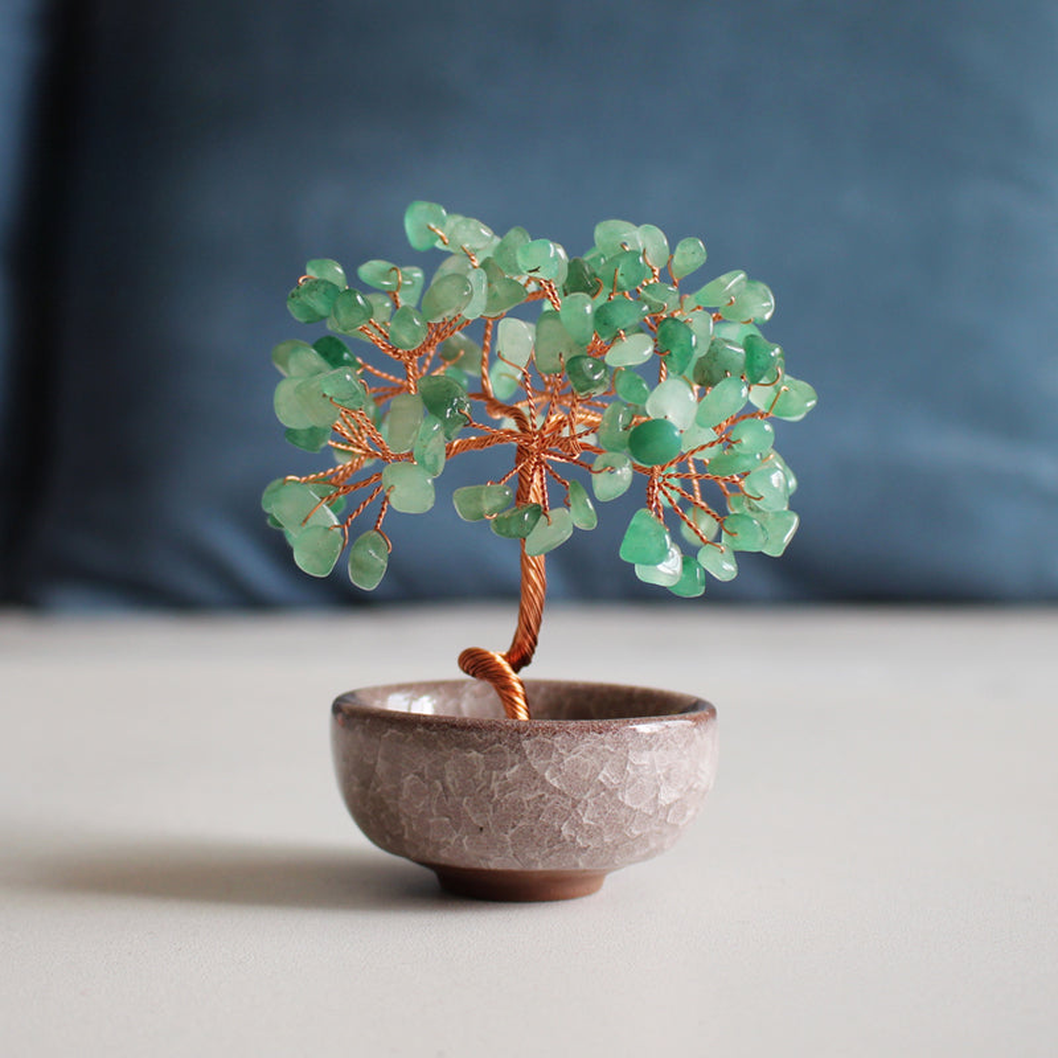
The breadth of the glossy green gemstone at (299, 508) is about seven millimetres.
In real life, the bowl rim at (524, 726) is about sixty millimetres long.
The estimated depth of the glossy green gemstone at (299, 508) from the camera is three hundred twenty-nine millimetres.
